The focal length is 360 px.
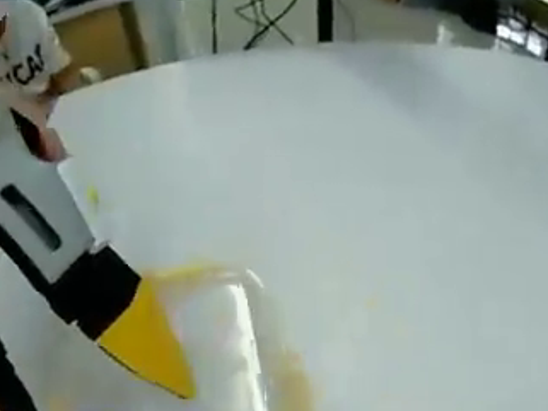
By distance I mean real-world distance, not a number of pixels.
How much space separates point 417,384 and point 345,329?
0.061 meters

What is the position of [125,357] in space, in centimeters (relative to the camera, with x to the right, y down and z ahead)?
(-4.9, 5.0, 10.5)

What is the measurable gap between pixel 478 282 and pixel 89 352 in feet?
0.980

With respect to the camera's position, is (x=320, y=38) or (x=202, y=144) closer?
(x=202, y=144)

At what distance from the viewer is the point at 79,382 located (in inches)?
7.76

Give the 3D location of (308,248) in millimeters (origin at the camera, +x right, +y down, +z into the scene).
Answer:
(26, 32, 277)

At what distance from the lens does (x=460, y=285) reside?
0.815 ft

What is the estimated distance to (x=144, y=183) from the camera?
34.2cm

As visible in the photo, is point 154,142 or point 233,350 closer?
point 233,350

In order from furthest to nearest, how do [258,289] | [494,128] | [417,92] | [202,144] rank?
1. [417,92]
2. [494,128]
3. [202,144]
4. [258,289]

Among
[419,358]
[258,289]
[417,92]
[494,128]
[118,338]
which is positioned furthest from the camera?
[417,92]

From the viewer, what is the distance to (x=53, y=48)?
780 millimetres

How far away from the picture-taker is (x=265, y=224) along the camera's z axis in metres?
0.295

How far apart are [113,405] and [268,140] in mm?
292

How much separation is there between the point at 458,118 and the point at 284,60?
0.281 m

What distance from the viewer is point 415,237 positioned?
283 millimetres

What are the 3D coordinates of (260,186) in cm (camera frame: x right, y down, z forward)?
(-1.2, -1.7, 32.9)

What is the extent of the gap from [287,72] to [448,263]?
369 mm

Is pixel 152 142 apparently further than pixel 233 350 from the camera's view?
Yes

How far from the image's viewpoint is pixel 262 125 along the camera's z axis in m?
0.408

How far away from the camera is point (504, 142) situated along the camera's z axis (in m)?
0.397

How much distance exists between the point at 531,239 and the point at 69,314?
0.363 meters

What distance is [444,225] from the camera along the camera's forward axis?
11.50 inches
